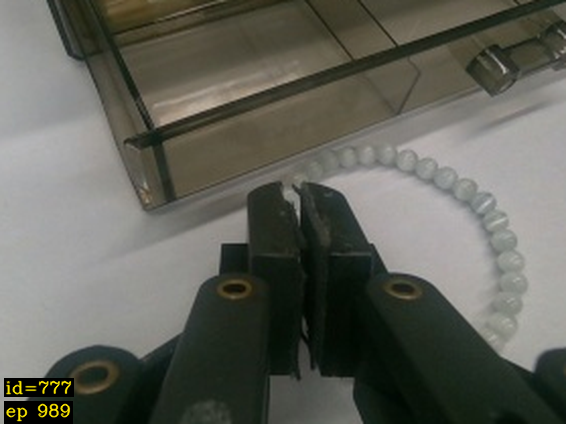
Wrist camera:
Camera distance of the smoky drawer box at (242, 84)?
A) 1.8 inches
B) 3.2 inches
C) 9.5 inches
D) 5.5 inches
D
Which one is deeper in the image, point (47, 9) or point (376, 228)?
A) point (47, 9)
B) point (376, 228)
A
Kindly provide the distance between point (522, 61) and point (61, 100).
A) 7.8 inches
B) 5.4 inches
B
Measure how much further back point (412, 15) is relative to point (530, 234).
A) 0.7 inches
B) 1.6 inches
B
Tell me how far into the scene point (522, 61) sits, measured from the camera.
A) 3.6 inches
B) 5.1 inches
B
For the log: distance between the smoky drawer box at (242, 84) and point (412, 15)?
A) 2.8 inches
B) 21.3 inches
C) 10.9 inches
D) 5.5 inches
A
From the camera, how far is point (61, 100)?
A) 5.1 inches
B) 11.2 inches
A
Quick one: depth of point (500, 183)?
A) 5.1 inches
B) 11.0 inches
A
